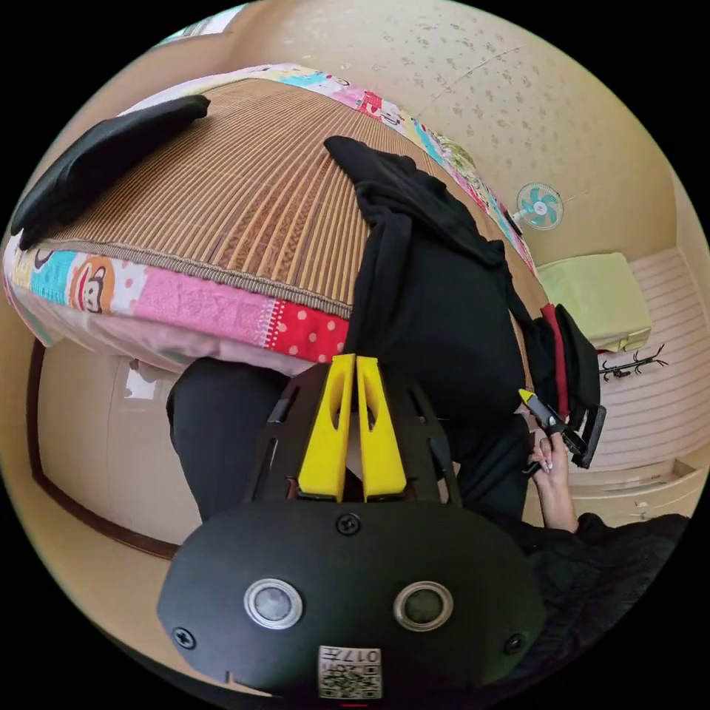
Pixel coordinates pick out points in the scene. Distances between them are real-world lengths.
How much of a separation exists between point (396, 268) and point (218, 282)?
197mm

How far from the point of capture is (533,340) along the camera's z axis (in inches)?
22.39

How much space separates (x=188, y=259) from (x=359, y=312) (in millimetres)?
185

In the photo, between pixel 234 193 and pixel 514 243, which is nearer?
pixel 234 193

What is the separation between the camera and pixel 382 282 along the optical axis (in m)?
0.227

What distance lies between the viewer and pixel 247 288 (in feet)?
0.581

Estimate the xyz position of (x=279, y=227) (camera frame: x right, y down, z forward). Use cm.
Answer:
(-9.6, -15.7, 20.5)

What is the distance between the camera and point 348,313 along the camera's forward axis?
224 mm

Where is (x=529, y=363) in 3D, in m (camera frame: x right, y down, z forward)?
(0.587, 0.009, 0.580)

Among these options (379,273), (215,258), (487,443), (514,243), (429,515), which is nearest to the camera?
(429,515)

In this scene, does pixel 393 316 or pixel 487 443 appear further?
pixel 487 443

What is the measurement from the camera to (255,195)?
0.196m

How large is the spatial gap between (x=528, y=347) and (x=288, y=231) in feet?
2.533

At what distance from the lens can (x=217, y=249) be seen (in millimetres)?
164

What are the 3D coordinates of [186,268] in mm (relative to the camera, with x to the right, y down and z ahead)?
(-165, -88, 144)

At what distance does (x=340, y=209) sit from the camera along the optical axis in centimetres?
25.9

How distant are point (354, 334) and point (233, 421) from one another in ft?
0.490

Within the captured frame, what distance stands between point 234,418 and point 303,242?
206 mm

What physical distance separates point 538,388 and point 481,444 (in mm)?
286

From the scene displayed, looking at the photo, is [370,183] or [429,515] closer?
[429,515]

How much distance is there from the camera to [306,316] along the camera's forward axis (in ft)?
0.671

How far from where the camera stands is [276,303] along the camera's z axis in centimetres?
19.1

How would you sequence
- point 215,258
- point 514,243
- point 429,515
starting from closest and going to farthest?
point 429,515 → point 215,258 → point 514,243
